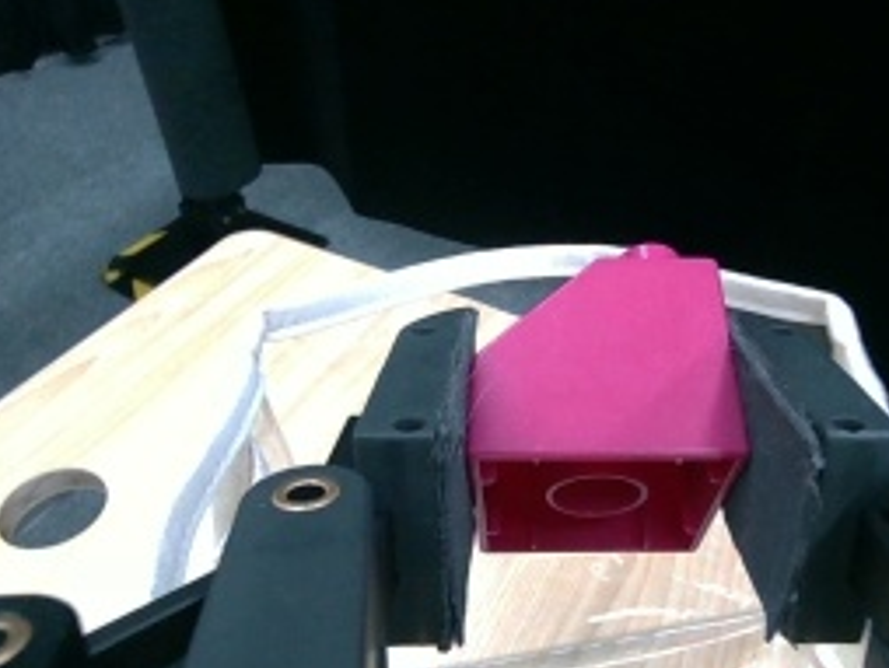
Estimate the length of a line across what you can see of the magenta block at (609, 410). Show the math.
True size ≈ 4.9 cm
Edges: (609, 260), (609, 550)
Apparent size = 550 − 260 = 290 px
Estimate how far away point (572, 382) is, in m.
0.11
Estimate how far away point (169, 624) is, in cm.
7.0
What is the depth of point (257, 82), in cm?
144.4
